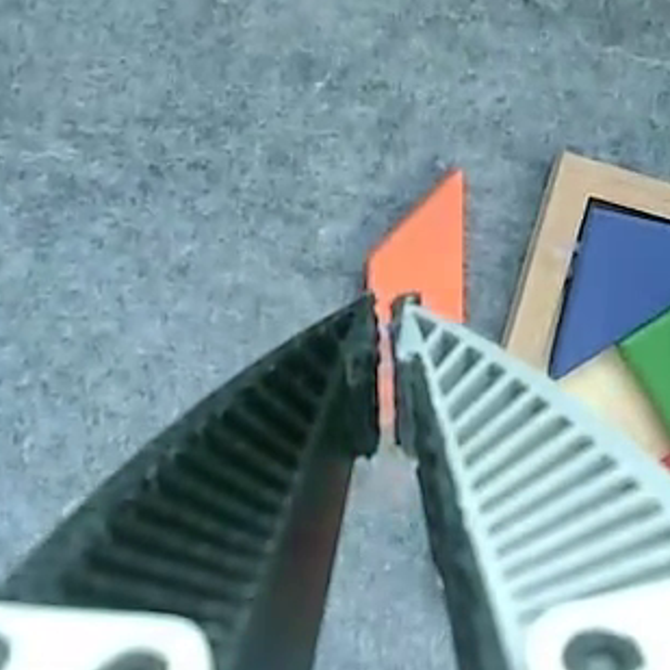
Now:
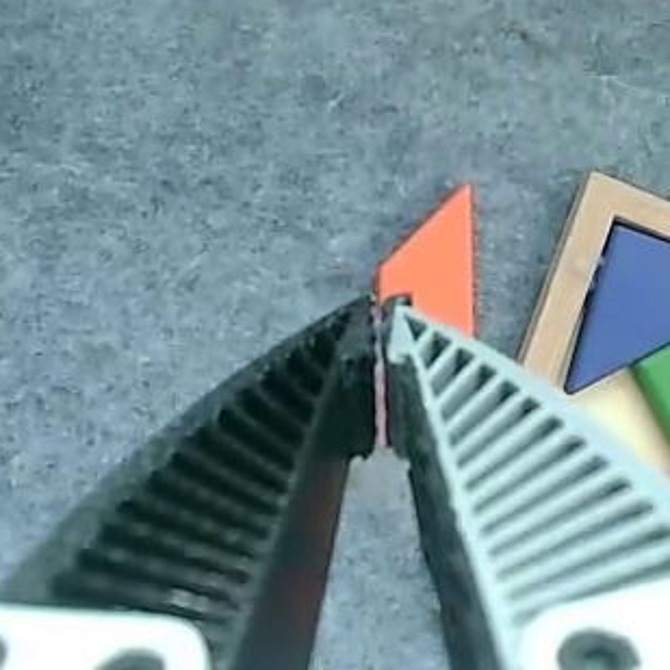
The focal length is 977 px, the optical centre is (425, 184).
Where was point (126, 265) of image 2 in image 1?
[119, 252]
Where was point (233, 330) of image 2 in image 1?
[226, 314]
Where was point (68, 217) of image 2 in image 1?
[58, 205]
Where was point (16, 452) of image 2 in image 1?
[26, 432]
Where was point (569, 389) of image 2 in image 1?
[555, 370]
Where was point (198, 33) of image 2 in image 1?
[177, 7]
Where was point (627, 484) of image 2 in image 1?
on the gripper
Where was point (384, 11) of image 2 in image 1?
out of view
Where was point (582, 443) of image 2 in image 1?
on the gripper
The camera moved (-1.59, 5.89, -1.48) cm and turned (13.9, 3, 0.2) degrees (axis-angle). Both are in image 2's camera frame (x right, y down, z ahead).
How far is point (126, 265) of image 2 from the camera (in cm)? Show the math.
Match in image 1: (119, 252)
Lens distortion: small
With the camera's turn undone = (119, 252) rotated by (-13.9, -3, -0.2) degrees = (46, 504)
Disparity in y = 504 − 265 = 239 px
Pixels from centre = 504 − 184 = 320 px
Depth = (focal length × move down − pixels from centre × move ahead) / disparity = (977 × 5.89 − 320 × (-1.48)) / 239 = (5754.53 − (-473.6)) / 239 = 6228.13 / 239 = 26.1 cm
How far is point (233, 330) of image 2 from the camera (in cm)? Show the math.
Match in image 1: (226, 314)
Lens distortion: small
With the camera's turn undone = (226, 314) rotated by (-13.9, -3, -0.2) degrees = (158, 573)
Disparity in y = 573 − 330 = 243 px
Pixels from centre = 573 − 184 = 389 px
Depth = (focal length × move down − pixels from centre × move ahead) / disparity = (977 × 5.89 − 389 × (-1.48)) / 243 = (5754.53 − (-575.72)) / 243 = 6330.25 / 243 = 26.1 cm
